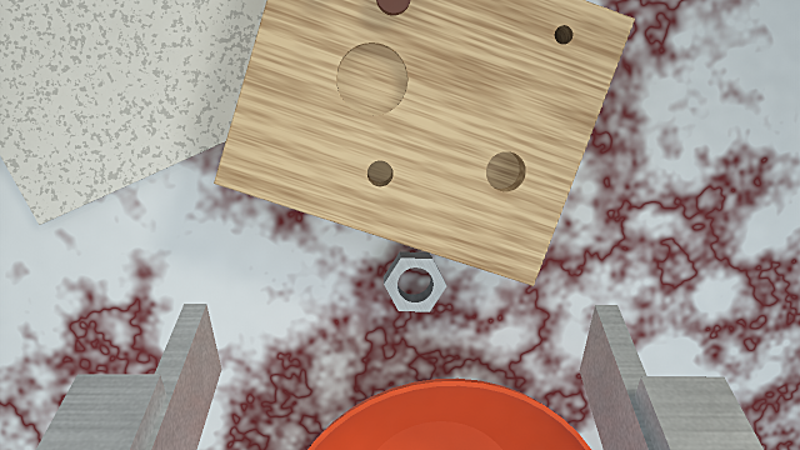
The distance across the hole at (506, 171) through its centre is 1.7 cm.
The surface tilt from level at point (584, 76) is 0°.
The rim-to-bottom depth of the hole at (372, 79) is 0.4 cm.
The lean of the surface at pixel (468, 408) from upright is 55°.
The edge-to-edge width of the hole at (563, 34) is 0.8 cm.
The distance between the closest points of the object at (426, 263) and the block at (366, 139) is 0.6 cm.
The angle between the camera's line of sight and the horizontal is 80°.
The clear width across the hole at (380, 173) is 1.1 cm.
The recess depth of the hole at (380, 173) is 1.8 cm.
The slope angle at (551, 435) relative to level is 47°.
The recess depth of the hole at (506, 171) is 1.1 cm.
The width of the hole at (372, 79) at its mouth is 2.9 cm.
